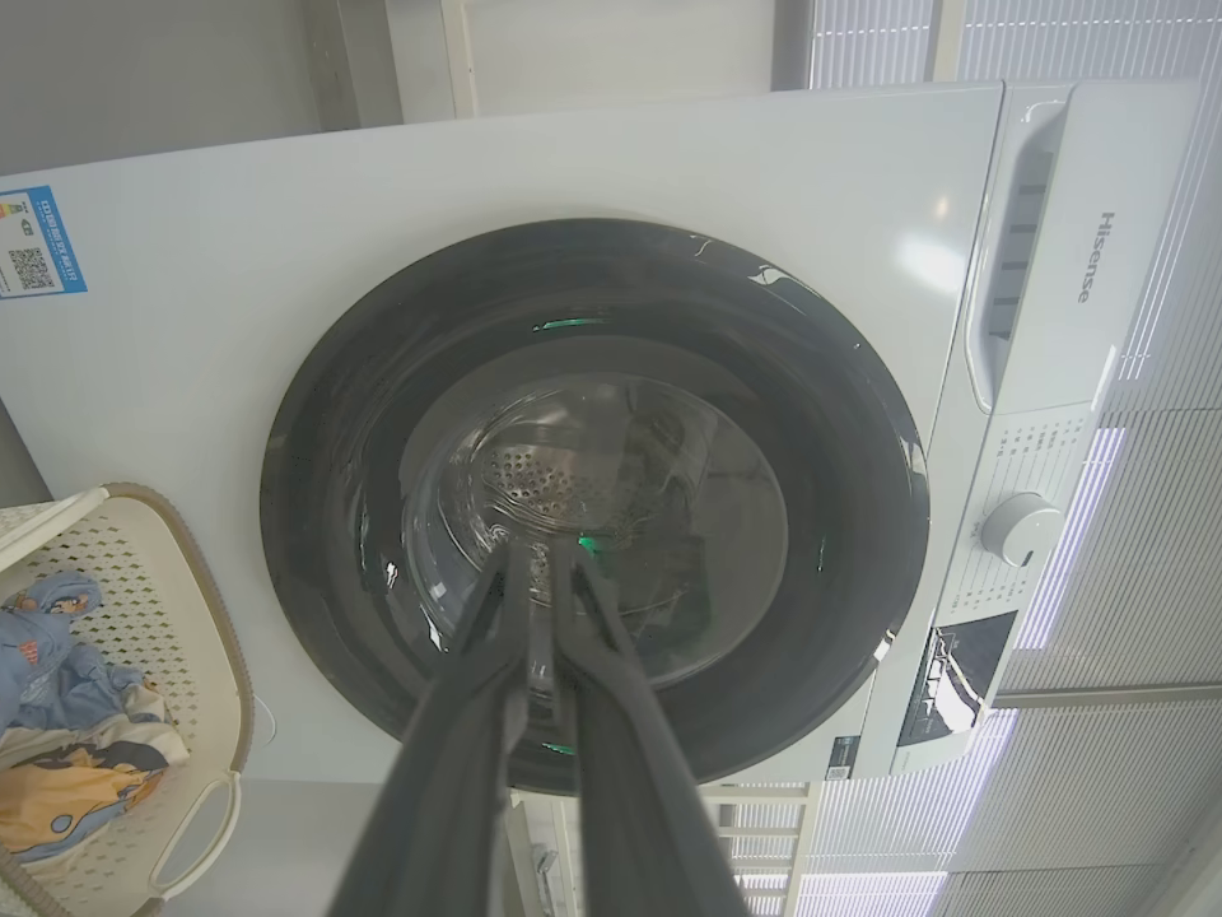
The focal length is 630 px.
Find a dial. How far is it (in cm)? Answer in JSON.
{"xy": [1017, 529], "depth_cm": 43.0}
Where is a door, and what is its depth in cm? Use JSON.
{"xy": [326, 511], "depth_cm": 43.5}
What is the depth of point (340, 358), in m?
0.378
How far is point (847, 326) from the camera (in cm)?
35.4
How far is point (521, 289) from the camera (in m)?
0.357
